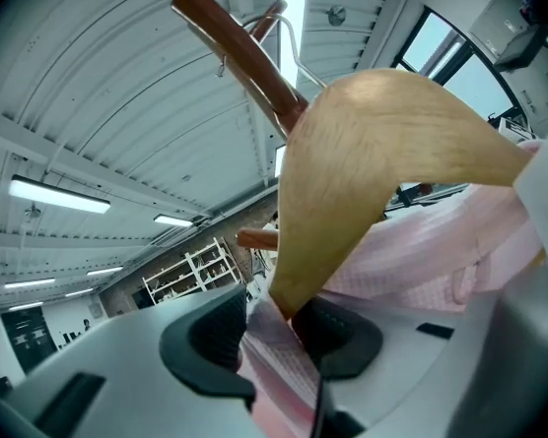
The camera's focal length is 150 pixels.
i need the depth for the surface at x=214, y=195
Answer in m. Roughly 3.525 m
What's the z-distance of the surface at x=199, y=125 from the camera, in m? Roughly 1.495 m
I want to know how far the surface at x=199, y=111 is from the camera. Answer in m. Roughly 1.318 m
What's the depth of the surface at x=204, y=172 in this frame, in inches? Roughly 96.9 in
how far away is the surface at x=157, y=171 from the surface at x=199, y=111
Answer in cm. Roughly 106.2 cm
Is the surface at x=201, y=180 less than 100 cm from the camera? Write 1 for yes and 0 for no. 0
